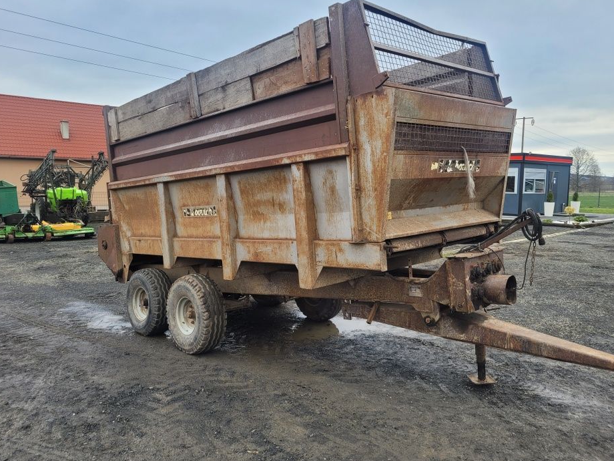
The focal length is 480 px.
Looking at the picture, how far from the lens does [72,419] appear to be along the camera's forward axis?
3.68 meters

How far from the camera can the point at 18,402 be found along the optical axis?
13.2ft

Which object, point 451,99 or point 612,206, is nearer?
point 451,99

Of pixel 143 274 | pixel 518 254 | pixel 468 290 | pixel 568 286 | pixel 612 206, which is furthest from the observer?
pixel 612 206

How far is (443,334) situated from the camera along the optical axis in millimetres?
3594

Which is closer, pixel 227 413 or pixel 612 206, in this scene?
pixel 227 413

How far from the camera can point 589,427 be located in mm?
3295

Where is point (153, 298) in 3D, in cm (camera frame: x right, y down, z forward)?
(-175, 78, 551)

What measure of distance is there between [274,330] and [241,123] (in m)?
2.66

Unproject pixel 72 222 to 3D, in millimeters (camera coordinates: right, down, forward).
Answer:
(-9404, -312, 19311)

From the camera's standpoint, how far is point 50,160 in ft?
62.1

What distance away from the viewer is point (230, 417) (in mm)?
3635

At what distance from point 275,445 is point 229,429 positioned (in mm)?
428

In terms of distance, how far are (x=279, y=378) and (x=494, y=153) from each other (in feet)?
9.36

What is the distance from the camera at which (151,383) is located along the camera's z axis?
434cm

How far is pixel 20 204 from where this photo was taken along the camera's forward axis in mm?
26546

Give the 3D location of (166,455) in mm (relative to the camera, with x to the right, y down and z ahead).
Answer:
(-917, 1471, 3146)

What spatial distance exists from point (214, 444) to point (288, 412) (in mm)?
641

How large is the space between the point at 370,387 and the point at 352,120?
2250 millimetres

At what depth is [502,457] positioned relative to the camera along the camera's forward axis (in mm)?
2958

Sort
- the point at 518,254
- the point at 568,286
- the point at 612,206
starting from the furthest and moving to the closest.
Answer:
the point at 612,206 > the point at 518,254 > the point at 568,286

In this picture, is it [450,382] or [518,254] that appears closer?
[450,382]

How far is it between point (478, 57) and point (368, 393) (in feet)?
10.5
